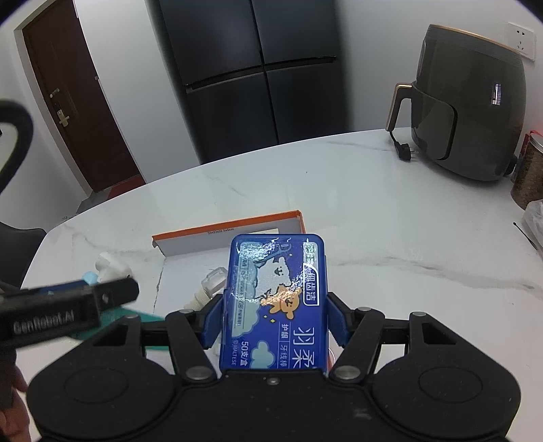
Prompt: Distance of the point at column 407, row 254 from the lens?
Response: 32.8 centimetres

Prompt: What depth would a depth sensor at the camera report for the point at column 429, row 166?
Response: 45.3 centimetres

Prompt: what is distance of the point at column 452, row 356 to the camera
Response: 5.4 centimetres

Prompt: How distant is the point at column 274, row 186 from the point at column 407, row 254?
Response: 27.4 centimetres

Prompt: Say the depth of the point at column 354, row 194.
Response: 43.0 centimetres

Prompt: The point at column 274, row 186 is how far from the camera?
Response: 48.1 centimetres

